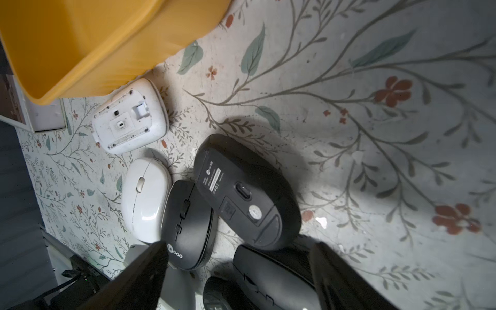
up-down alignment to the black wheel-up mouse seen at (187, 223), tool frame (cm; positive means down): 4.5
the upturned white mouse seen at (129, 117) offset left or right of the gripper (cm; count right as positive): -11.4
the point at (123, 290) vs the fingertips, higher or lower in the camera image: lower
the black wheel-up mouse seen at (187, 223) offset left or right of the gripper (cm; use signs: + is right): -5.2
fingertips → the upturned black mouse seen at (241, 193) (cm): 4.0
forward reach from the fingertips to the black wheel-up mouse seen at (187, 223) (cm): 5.9
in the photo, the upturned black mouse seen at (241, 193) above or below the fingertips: above
